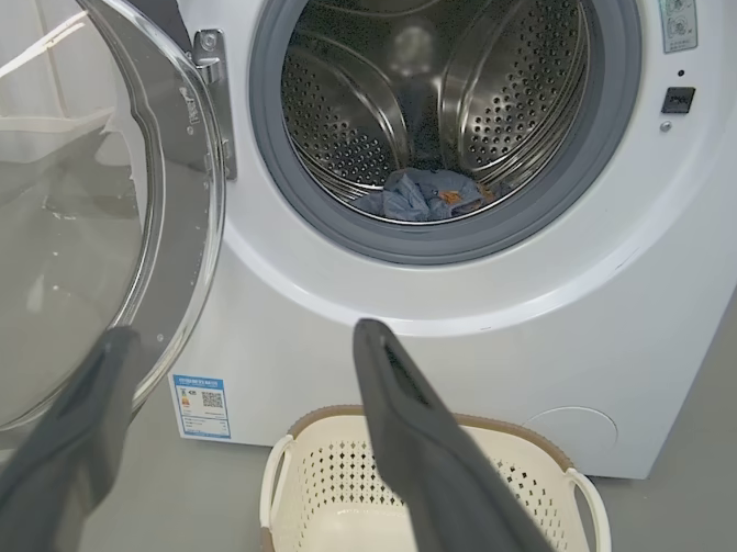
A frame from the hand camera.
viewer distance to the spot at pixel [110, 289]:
14.1 inches
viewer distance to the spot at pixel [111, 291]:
14.2 inches
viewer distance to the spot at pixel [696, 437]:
29.9 inches
